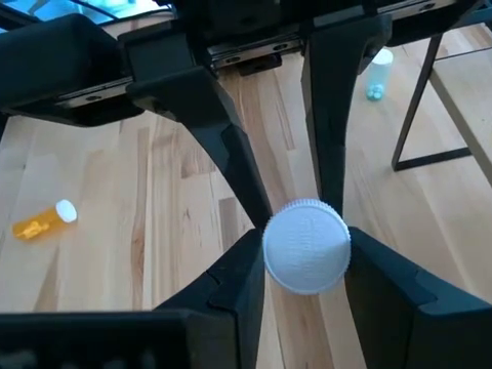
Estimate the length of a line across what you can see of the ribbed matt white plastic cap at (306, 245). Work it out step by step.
Physical span ≈ 2.7 cm
Edges: (306, 199), (306, 294)
Apparent span = 294 - 199 = 95 px
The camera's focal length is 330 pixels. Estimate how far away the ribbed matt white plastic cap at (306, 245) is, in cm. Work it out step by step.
Distance from the camera = focal length * physical span / apparent span = 330 * 2.7 / 95 = 9.4 cm
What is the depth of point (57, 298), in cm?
34.6
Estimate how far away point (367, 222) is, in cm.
34.5
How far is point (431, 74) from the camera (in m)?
0.25
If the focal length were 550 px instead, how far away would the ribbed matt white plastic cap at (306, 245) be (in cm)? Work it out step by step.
Distance from the camera = focal length * physical span / apparent span = 550 * 2.7 / 95 = 15.6 cm
